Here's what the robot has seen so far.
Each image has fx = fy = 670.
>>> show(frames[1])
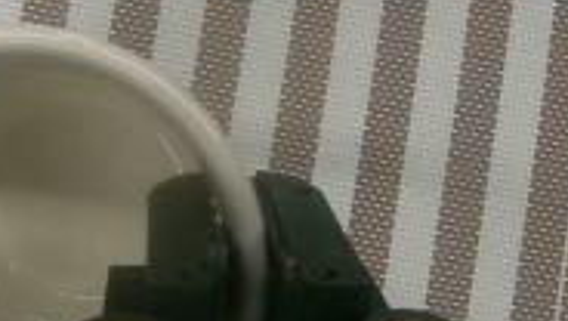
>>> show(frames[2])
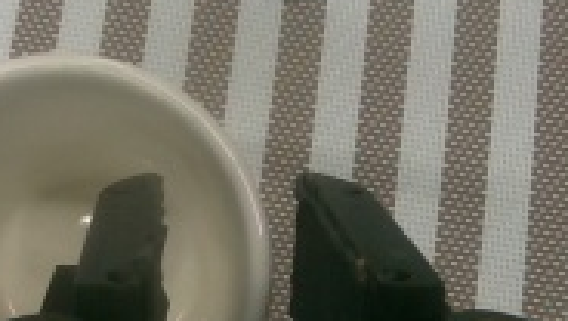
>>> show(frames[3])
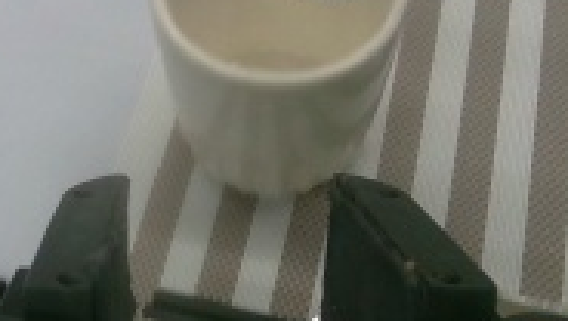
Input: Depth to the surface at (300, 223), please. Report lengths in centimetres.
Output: 21 centimetres.
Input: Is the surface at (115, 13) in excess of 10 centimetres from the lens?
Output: Yes.
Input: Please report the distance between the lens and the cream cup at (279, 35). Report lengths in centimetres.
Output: 22 centimetres.
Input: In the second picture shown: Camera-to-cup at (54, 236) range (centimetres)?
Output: 15 centimetres.
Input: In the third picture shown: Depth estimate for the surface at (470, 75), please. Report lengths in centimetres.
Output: 24 centimetres.
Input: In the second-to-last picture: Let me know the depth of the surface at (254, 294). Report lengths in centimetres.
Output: 10 centimetres.
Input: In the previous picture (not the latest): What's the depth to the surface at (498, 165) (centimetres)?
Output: 18 centimetres.
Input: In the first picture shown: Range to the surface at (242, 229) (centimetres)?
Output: 9 centimetres.
